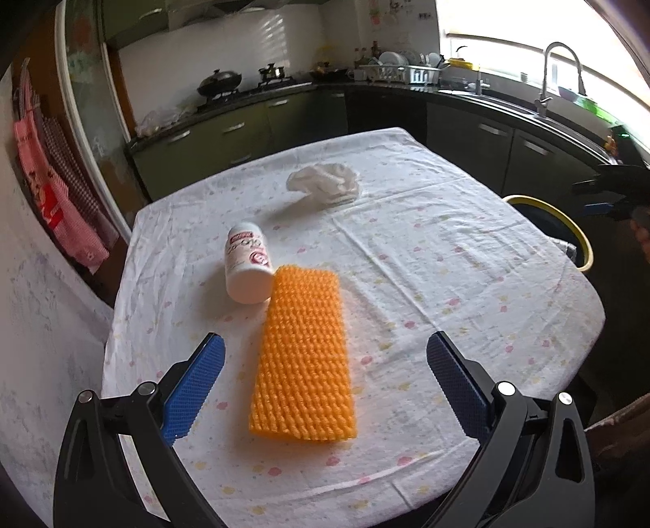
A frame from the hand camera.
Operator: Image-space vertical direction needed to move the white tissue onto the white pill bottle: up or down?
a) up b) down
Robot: b) down
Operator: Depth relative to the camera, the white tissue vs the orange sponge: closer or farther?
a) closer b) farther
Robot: b) farther
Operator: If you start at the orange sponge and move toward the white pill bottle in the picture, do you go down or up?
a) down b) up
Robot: b) up
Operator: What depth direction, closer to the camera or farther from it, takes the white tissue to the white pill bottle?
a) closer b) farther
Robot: a) closer
